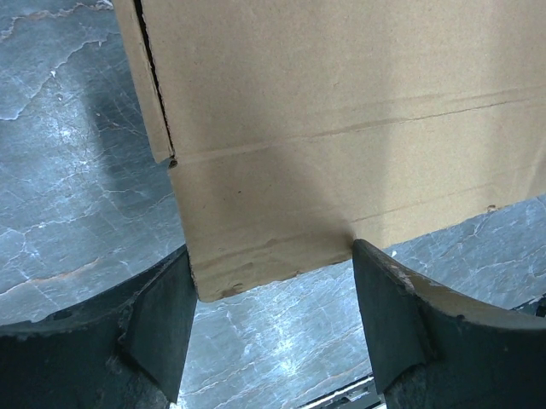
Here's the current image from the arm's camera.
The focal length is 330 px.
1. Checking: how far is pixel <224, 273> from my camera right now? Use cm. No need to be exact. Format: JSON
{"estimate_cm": 13}
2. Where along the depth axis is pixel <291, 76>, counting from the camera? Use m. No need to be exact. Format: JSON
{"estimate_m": 0.11}
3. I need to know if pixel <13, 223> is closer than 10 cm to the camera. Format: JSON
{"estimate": false}
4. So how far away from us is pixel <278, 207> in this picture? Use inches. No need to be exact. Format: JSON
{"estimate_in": 5}
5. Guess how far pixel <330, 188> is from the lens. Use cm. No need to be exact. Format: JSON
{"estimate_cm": 13}
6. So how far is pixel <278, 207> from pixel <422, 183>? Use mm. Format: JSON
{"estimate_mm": 68}
